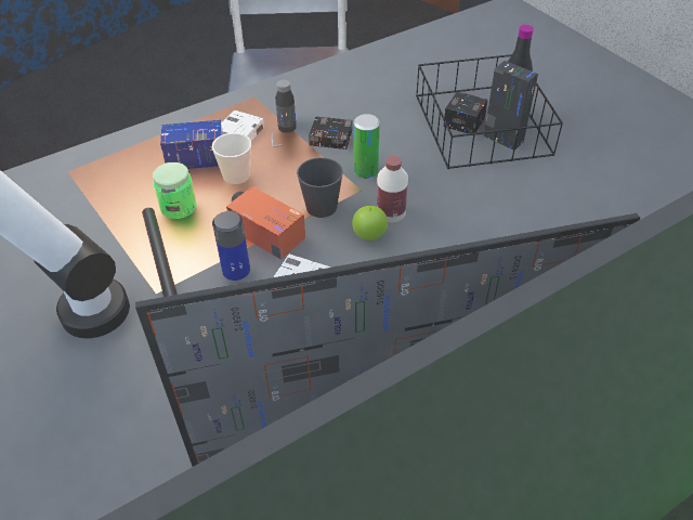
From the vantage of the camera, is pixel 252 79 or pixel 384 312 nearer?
pixel 384 312

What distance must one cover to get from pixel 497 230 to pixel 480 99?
0.379 metres

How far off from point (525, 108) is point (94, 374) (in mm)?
1005

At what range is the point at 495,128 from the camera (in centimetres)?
157.5

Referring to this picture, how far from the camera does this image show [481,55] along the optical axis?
72.75 inches

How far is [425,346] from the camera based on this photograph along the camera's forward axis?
0.523 metres

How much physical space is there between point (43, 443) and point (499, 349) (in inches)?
32.22

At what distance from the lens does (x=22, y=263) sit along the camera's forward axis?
1354mm

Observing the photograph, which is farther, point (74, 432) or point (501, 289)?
point (74, 432)

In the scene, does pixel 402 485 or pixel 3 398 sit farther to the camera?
pixel 3 398

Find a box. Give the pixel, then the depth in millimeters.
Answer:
(330,132), 1579 millimeters

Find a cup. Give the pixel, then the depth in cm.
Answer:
(233,165), 145.8 cm

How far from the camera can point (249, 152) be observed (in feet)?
4.800

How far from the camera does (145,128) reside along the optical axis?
5.400 ft

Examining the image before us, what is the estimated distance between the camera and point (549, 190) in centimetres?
148.4

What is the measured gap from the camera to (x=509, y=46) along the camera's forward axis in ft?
6.167

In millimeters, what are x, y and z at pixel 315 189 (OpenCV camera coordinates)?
(-59, -136, 1361)

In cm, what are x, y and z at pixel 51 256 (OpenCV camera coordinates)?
(-45.4, -0.6, 108.9)

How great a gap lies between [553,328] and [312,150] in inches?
41.61
